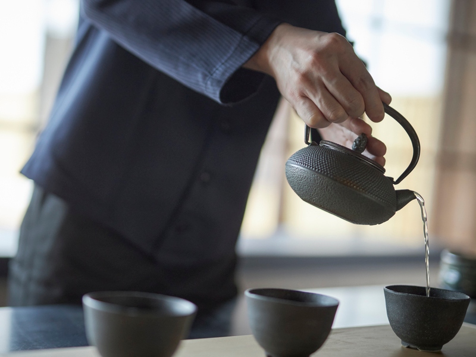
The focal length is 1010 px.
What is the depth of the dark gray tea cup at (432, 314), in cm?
108.6
